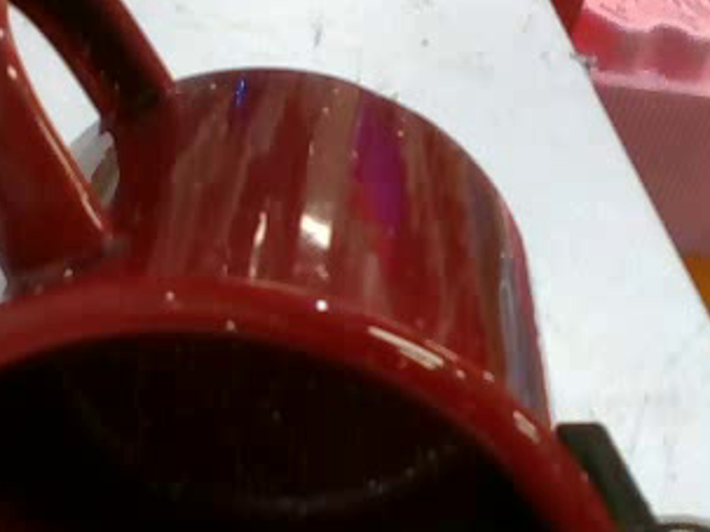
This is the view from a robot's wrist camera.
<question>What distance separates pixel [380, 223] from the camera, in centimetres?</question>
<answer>14.5 centimetres, roughly.</answer>
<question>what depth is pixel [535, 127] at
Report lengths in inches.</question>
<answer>Roughly 21.2 inches.</answer>
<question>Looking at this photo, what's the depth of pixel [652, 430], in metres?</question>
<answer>That's 0.420 metres.</answer>
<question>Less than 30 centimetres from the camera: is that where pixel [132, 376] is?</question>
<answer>yes</answer>
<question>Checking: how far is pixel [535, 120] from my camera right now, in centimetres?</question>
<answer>Approximately 54.3 centimetres.</answer>
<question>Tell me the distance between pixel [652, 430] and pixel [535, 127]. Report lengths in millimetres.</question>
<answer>That's roughly 156 millimetres.</answer>
